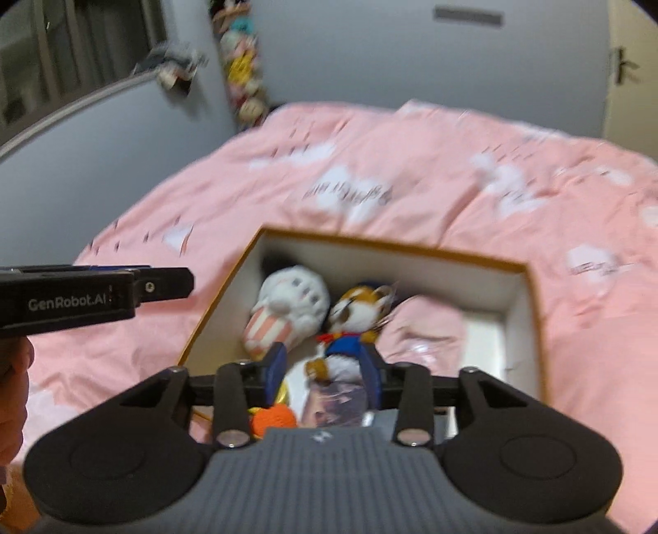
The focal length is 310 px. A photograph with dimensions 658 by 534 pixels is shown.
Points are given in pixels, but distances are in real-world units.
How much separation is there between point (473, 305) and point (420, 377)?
0.292 meters

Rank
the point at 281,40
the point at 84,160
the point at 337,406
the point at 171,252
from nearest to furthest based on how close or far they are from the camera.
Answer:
the point at 337,406 < the point at 171,252 < the point at 84,160 < the point at 281,40

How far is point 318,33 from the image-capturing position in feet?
4.477

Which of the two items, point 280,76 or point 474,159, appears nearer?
point 474,159

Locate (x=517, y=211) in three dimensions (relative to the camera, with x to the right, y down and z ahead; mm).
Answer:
(323, -123, 456)

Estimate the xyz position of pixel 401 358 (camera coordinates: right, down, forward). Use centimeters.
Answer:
(6.8, 7.6, 29.2)

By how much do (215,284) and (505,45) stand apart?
5.906 ft

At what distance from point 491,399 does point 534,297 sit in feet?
0.778

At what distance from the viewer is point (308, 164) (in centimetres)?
66.6

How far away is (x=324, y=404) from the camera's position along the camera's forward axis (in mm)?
285

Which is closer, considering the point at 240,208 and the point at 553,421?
the point at 553,421

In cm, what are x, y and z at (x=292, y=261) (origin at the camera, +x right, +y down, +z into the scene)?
(-4.8, -2.5, 37.0)

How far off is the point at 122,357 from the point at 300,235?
0.256 m

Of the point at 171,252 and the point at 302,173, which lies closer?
the point at 171,252

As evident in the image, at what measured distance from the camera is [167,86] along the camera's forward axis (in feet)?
4.134

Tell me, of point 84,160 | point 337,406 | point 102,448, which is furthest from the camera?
point 84,160

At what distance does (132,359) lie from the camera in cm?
29.1

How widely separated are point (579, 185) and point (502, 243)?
16.11 inches

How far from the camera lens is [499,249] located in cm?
42.9

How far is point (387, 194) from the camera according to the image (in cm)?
51.8

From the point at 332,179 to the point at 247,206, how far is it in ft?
0.558

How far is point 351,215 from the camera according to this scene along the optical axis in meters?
0.516

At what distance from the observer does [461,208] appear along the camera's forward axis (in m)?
0.483
